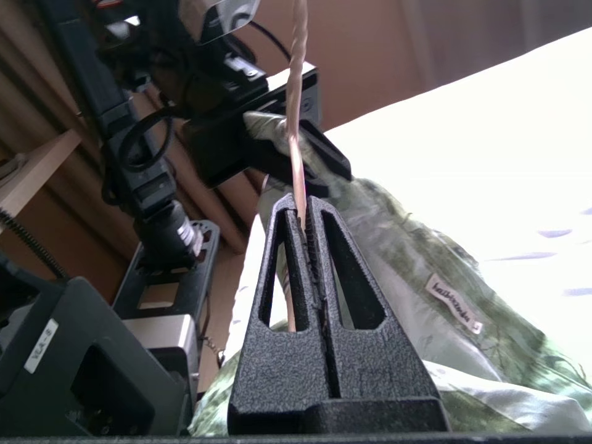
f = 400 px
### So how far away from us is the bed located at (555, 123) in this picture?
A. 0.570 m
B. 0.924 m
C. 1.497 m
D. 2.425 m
A

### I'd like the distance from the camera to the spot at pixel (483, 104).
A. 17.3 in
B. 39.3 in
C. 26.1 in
C

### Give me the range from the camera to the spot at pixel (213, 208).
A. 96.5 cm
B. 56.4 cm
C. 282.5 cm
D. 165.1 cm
D

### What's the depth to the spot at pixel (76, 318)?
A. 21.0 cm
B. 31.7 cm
B

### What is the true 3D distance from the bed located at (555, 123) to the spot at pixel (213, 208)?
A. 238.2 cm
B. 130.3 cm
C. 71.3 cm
B

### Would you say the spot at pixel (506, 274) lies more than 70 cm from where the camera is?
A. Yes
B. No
B

